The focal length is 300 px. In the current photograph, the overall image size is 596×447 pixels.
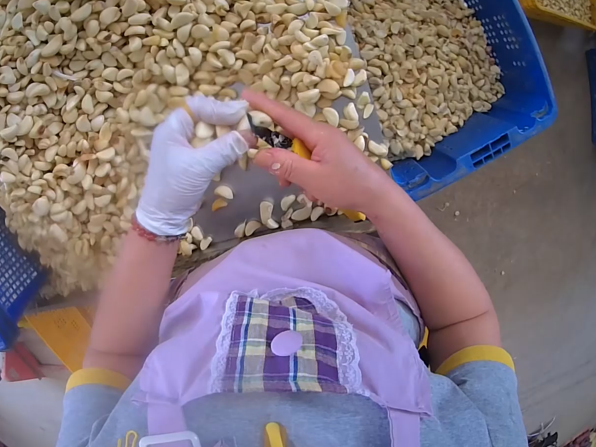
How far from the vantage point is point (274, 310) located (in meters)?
0.21

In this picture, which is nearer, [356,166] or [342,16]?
[356,166]

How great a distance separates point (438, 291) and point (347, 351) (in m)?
0.16

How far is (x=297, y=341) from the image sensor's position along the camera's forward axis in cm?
16.9

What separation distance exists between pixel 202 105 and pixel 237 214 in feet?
0.71

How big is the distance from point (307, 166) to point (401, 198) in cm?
9.1

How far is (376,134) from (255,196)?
0.611 ft

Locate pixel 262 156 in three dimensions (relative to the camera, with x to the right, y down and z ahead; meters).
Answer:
(-0.028, -0.055, 0.244)

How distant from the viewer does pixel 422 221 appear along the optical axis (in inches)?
10.77

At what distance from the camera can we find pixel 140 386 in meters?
0.17

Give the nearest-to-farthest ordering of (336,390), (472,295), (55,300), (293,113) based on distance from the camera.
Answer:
1. (336,390)
2. (293,113)
3. (472,295)
4. (55,300)

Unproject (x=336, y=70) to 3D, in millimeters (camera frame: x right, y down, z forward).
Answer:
(48, -177, 317)

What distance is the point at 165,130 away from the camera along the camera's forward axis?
0.23 m

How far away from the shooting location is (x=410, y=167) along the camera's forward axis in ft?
1.63

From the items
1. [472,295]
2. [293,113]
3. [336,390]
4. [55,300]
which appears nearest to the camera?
[336,390]

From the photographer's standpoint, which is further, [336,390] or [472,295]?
[472,295]

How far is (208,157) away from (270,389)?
17.6 centimetres

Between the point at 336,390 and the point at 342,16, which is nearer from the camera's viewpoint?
the point at 336,390

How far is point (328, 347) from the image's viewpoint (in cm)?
18.0

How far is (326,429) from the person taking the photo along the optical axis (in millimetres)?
153

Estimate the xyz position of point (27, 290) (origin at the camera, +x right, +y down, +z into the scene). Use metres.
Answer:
(-0.421, 0.099, 0.327)

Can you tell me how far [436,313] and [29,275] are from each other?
0.58 metres

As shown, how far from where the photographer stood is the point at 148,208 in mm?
249
